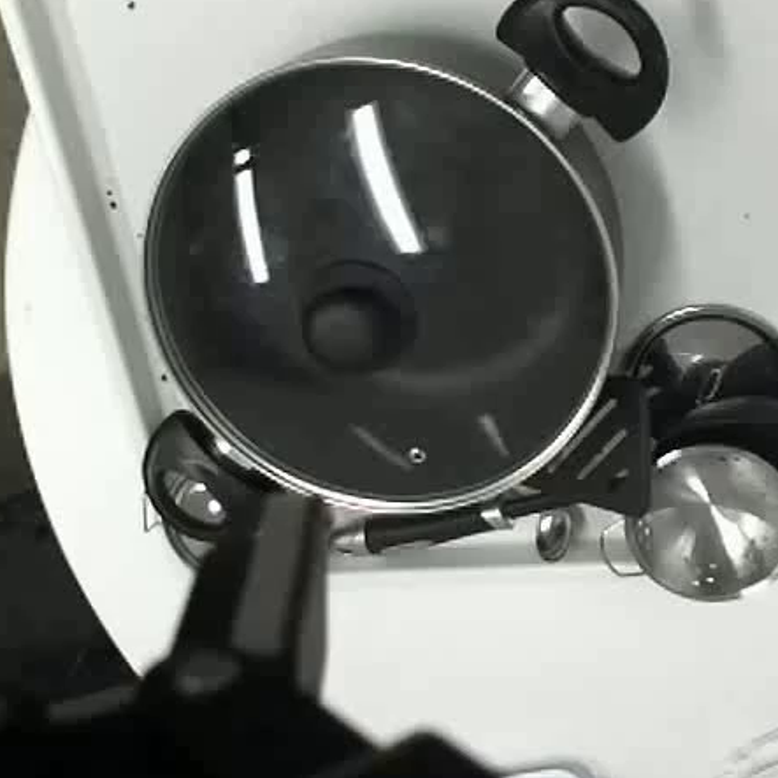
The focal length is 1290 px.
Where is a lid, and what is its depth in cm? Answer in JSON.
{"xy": [461, 237], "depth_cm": 65.4}
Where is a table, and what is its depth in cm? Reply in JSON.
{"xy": [517, 675], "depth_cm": 88.9}
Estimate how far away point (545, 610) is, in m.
0.860
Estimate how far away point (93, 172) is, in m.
0.777
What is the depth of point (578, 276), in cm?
64.9
